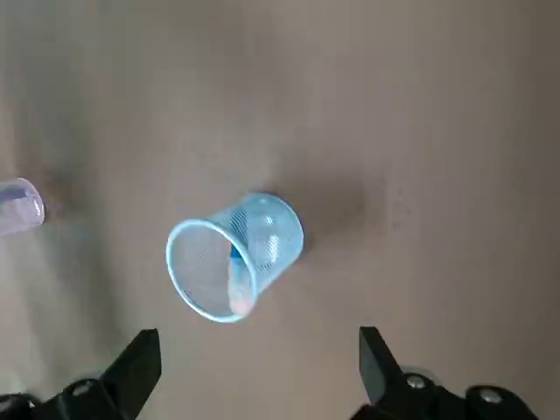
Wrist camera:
What depth does the camera see the blue cup located at x=234, y=257 at? (Unit: centimeters) Number only.
26.4
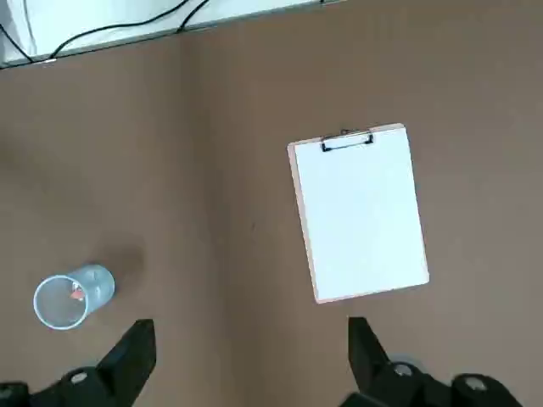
What depth does the camera see the clipboard located at x=361, y=213 at? (Unit: centimeters) Number only.
62.1
